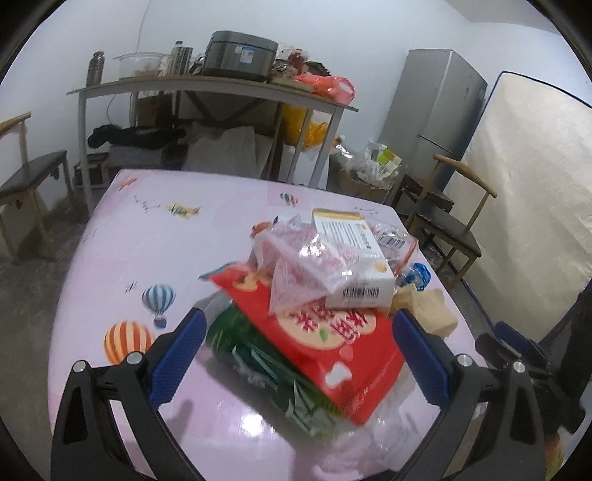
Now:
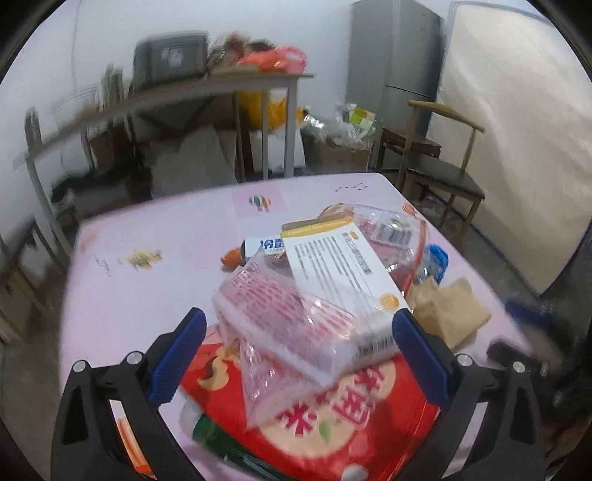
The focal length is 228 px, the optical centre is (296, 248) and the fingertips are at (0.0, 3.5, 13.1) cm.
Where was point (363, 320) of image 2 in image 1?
[362, 269]
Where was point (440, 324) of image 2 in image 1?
[414, 313]
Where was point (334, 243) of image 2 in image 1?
[349, 227]
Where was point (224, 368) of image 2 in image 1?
[254, 281]
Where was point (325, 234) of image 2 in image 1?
[344, 221]
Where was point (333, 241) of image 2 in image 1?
[349, 226]
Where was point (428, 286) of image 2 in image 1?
[409, 287]
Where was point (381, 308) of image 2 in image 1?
[374, 268]
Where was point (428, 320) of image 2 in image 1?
[405, 306]
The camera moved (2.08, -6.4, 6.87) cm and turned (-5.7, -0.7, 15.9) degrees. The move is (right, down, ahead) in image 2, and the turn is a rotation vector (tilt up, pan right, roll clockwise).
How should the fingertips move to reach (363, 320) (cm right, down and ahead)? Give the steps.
Match in image 1: (362, 269)
Lens distortion: small
With the camera's turn undone = (362, 269) rotated by (5.7, 0.7, -15.9) degrees = (365, 227)
Parallax in y = 227 - 320 = -93 px
Pixels from centre = 227 - 248 = -21 px
Depth = (focal length * move down - pixels from centre * move ahead) / parallax = (228 * (-6.4) - (-21) * 6.87) / (-93) = (-1459.2 - (-144.27)) / (-93) = -1314.93 / (-93) = 14.1 cm
Right of the camera ≈ 4.5 cm
Down from the camera ≈ 4.8 cm
From the fingertips = (right, down, depth) - fingertips = (4.5, 4.8, 14.1) - (0.0, 3.5, 13.1) = (4.5, 1.3, 1.0) cm
Between the fingers? maybe
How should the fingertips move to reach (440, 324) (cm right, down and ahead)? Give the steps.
Match in image 1: (414, 313)
Lens distortion: too large to triangulate
Depth by eye ≈ 18.4 cm
Right of the camera ≈ 14.3 cm
Down from the camera ≈ 7.5 cm
From the fingertips = (right, down, depth) - fingertips = (14.3, 7.5, 18.4) - (0.0, 3.5, 13.1) = (14.3, 4.0, 5.3) cm
Between the fingers? no
